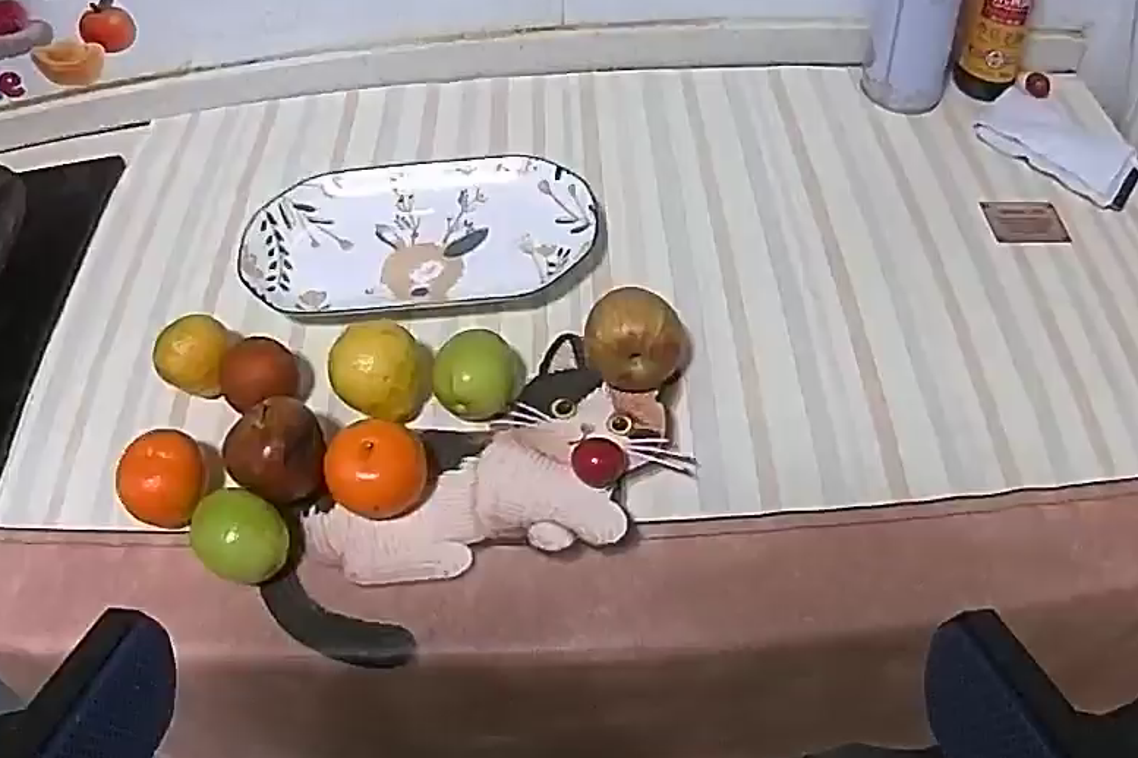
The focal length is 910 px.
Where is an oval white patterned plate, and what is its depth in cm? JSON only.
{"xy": [469, 231], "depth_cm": 70.8}
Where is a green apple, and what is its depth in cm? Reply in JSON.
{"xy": [478, 376], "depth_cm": 58.0}
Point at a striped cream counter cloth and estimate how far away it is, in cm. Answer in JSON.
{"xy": [924, 416], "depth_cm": 58.1}
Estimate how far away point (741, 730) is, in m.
0.570
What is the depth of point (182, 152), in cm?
82.0
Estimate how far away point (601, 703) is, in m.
0.530
